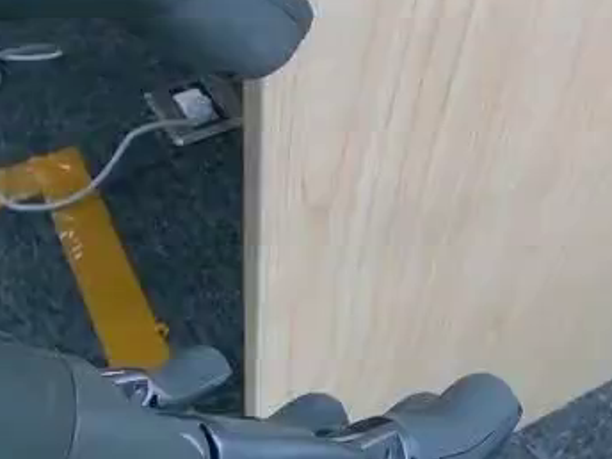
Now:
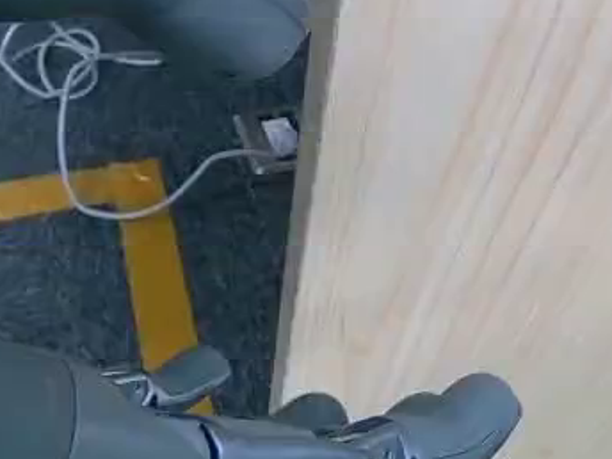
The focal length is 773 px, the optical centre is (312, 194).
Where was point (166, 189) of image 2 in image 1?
[90, 173]
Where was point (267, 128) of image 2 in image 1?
[180, 100]
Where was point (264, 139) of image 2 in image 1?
[177, 110]
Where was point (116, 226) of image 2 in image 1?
[48, 216]
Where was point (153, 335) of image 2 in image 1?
[105, 313]
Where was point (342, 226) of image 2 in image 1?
[290, 73]
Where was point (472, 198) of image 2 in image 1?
[399, 35]
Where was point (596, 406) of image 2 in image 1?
[535, 262]
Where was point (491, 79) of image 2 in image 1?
out of view
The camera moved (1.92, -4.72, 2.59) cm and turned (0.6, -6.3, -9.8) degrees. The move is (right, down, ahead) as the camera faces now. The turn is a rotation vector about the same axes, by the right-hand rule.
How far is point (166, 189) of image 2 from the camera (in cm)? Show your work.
Match in image 1: (90, 173)
Lens distortion: small
Corrected for the turn = (90, 173) rotated by (-0.6, 6.3, 9.8) degrees = (185, 152)
Parallax in y = 152 − 189 = -37 px
Pixels from centre = 152 − 194 = -42 px
Depth = (focal length × move down − pixels from centre × move ahead) ÷ parallax = (773 × (-4.72) − (-42) × 2.59) ÷ (-37) = (-3648.56 − (-108.78)) ÷ (-37) = -3539.78 ÷ (-37) = 95.7 cm
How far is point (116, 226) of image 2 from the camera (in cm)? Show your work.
Match in image 1: (48, 216)
Lens distortion: small
Corrected for the turn = (48, 216) rotated by (-0.6, 6.3, 9.8) degrees = (139, 187)
Parallax in y = 187 − 226 = -39 px
Pixels from centre = 187 − 194 = -7 px
Depth = (focal length × move down − pixels from centre × move ahead) ÷ parallax = (773 × (-4.72) − (-7) × 2.59) ÷ (-39) = (-3648.56 − (-18.13)) ÷ (-39) = -3630.43 ÷ (-39) = 93.1 cm
